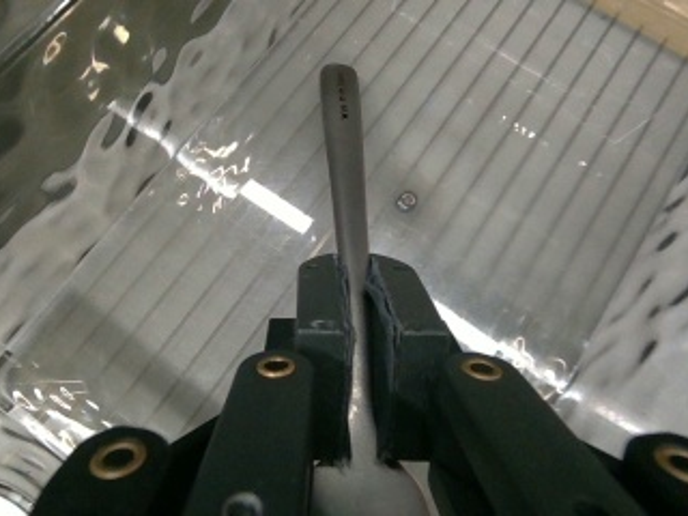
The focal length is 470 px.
Prompt: I want to know how far the spot at pixel (594, 110) is from the spot at pixel (44, 44). Use centimeters.
Response: Around 17.9 centimetres

Prompt: The spot at pixel (115, 465) is how far from the camera? Use centimeters.
Response: Around 5.5 centimetres

Prompt: Looking at this photo, what's the depth of the spot at pixel (138, 345)? Use centimeters.
Response: Around 14.2 centimetres

